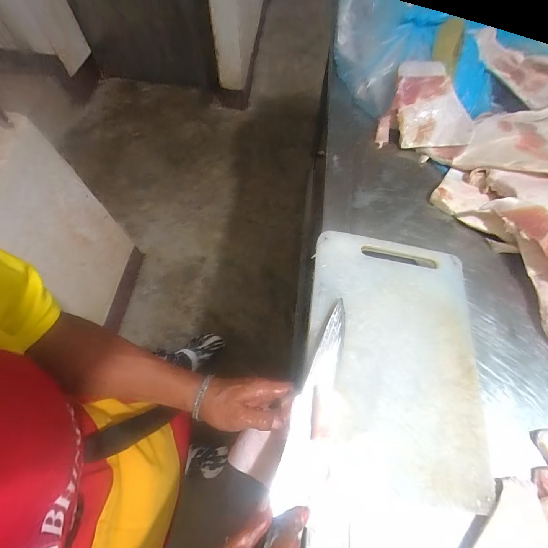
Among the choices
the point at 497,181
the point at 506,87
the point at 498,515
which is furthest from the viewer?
the point at 506,87

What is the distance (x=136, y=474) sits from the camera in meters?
0.378

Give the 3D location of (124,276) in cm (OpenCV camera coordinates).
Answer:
(-66.0, 1.1, 128.5)

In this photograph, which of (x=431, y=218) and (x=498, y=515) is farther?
(x=431, y=218)

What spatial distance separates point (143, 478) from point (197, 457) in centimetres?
69.5

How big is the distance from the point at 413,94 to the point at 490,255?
1.116 ft

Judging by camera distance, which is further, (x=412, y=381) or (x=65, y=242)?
(x=65, y=242)

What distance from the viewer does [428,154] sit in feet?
1.903

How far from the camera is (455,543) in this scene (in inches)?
12.70

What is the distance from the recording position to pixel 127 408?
0.442m

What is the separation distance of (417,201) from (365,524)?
49.7 cm

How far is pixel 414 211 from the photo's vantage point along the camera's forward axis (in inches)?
21.00

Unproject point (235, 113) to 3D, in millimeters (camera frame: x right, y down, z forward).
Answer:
(-228, -960, 1734)

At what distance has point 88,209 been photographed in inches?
36.08

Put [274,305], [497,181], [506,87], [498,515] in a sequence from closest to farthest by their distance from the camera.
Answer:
[498,515] → [497,181] → [506,87] → [274,305]

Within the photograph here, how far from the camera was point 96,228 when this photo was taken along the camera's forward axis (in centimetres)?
97.4

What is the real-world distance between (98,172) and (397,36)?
140.6cm

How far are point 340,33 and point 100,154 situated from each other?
1288 millimetres

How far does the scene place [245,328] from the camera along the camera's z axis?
1.215m

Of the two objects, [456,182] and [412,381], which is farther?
[456,182]

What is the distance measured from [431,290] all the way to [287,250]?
3.320ft

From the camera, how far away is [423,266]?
462mm

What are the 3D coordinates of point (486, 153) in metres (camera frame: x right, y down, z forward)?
(0.390, -0.220, 0.531)
